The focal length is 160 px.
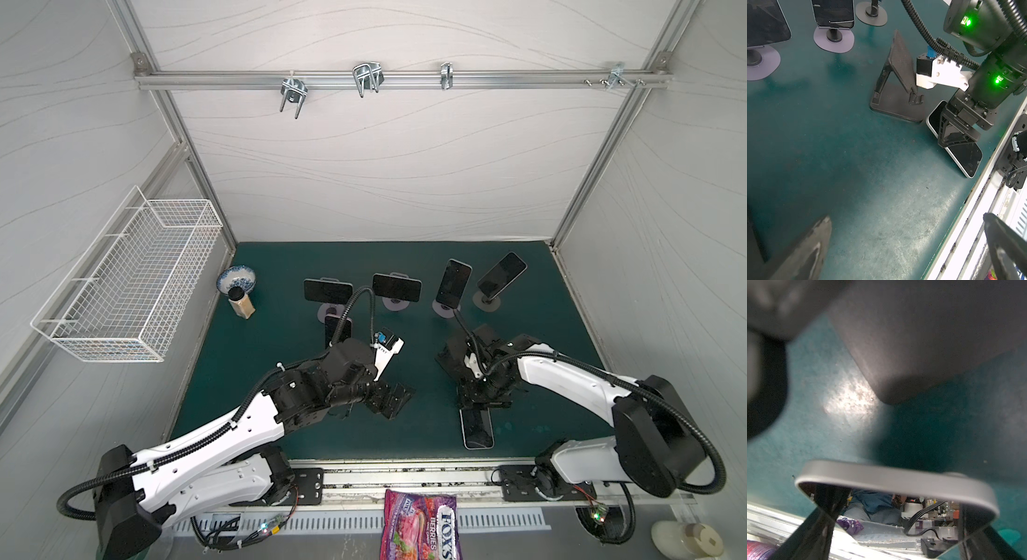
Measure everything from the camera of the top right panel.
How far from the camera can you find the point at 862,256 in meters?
0.244

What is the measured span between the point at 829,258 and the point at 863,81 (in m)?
0.296

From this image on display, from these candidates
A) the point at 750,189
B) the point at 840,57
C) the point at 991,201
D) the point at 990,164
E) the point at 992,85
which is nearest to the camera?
the point at 992,85

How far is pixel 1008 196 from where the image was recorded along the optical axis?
0.305m

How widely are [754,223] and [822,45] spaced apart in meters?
0.317

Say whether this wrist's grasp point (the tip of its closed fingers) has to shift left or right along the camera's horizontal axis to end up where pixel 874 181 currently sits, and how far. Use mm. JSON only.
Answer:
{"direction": "left", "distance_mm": 31}

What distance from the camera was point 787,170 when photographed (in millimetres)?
267

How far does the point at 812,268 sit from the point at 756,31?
31.7cm

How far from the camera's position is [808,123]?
29.6cm

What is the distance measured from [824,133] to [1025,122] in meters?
0.483

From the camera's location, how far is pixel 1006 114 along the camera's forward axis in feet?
1.253

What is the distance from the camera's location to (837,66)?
34.4 cm

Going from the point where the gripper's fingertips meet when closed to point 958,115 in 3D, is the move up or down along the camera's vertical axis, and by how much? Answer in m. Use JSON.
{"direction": "up", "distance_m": 0.081}

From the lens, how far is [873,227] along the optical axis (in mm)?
257

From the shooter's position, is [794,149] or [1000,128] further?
[1000,128]

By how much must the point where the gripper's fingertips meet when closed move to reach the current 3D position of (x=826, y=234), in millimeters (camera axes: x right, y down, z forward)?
(-45, 3, 1)

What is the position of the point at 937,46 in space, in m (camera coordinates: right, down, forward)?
(0.074, -0.126, 0.215)

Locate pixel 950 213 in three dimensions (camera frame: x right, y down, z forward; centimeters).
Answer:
(11.8, 12.6, 28.0)

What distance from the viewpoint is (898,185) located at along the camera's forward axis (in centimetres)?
28.3

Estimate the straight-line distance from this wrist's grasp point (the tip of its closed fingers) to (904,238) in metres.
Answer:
0.192

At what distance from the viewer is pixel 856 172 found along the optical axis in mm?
280

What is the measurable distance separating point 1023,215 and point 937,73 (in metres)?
0.323

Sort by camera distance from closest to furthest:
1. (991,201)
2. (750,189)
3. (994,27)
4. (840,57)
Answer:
(994,27), (750,189), (991,201), (840,57)

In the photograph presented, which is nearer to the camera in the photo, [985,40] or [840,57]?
[985,40]

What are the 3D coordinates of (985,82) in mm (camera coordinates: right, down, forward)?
(129, -70, 189)

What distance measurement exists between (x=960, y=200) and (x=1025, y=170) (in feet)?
0.595

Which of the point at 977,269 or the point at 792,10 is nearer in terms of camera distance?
the point at 977,269
